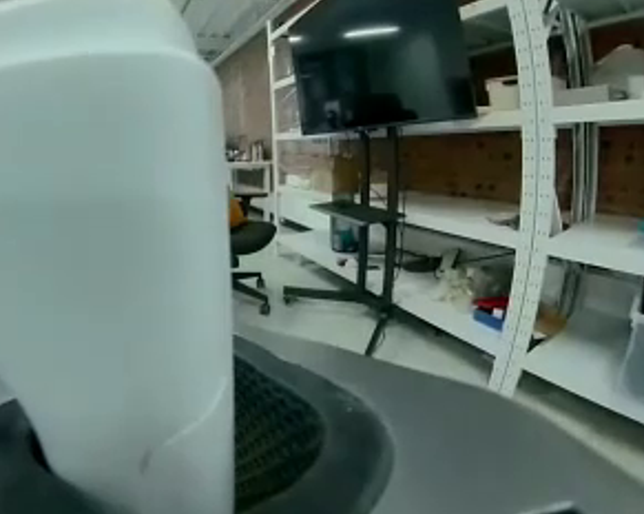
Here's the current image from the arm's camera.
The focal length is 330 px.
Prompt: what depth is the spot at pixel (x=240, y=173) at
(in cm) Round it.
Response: 448 cm.

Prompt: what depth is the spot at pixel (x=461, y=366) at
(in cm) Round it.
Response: 155 cm.

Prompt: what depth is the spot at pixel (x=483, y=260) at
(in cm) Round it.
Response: 190 cm.

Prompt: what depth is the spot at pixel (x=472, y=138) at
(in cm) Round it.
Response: 193 cm.

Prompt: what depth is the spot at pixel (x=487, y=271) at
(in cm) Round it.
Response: 170 cm.

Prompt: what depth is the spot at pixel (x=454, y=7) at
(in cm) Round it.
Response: 88 cm.

